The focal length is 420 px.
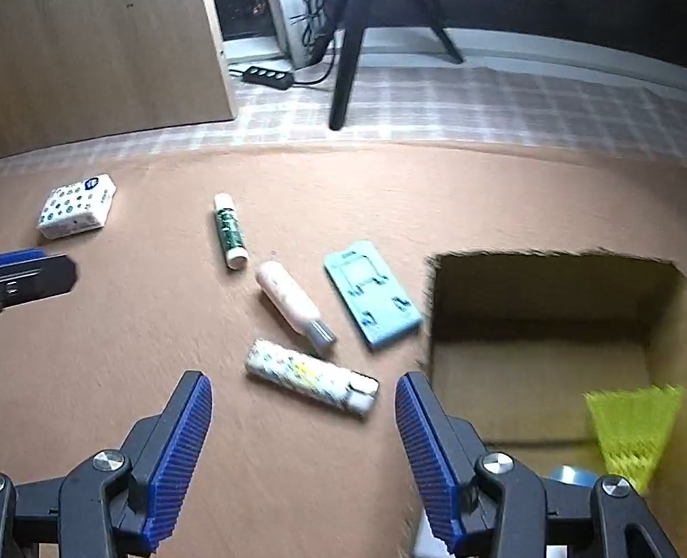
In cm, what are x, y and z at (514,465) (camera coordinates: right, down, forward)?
(3.6, 3.8, 7.6)

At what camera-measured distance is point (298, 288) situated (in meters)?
0.270

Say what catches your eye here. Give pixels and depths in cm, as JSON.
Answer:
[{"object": "yellow shuttlecock", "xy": [632, 429], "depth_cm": 17.4}, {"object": "patterned tube", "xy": [310, 378], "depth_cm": 24.2}]

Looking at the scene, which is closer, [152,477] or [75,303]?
[152,477]

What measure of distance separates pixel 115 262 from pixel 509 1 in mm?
512

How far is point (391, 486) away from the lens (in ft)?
0.697

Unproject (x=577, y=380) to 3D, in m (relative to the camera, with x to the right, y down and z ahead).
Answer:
(0.145, 0.061, 0.225)

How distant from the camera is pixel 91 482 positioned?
0.205ft

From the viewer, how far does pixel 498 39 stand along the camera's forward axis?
16.70 inches

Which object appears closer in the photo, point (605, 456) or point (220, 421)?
point (605, 456)

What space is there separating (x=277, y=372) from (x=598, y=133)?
376 millimetres

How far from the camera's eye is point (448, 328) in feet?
0.829

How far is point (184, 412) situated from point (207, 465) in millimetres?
161

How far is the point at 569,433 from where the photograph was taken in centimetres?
20.9

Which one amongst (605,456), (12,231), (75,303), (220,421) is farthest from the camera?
(12,231)

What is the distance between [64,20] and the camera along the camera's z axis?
1.043ft

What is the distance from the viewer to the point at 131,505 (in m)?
0.064

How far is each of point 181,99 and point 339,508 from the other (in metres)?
0.405
